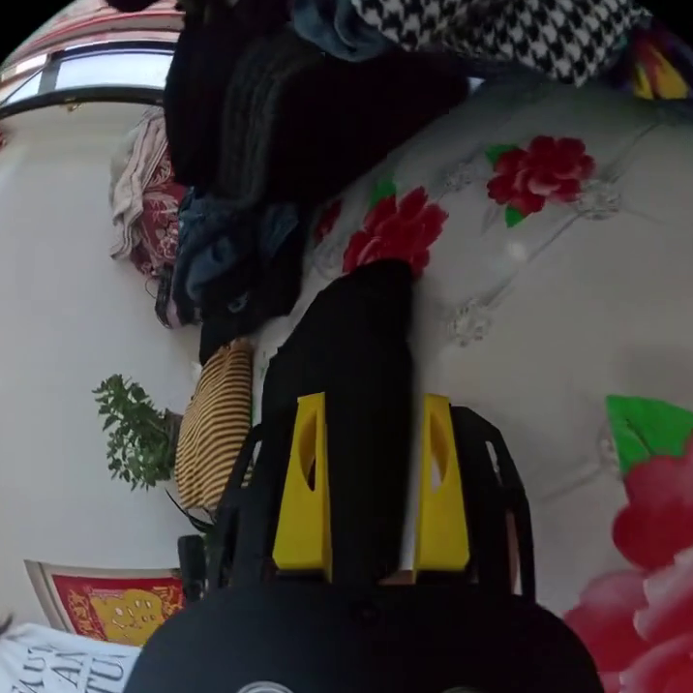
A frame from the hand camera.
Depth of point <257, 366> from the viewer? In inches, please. Somewhere near 21.5 inches.
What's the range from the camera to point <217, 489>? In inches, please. Depth: 17.8 inches.
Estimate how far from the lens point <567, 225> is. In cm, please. Roughly 12.7 centimeters from the viewpoint.
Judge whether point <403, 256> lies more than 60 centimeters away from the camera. no
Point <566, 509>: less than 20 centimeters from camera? yes
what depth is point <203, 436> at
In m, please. The depth is 0.504 meters.
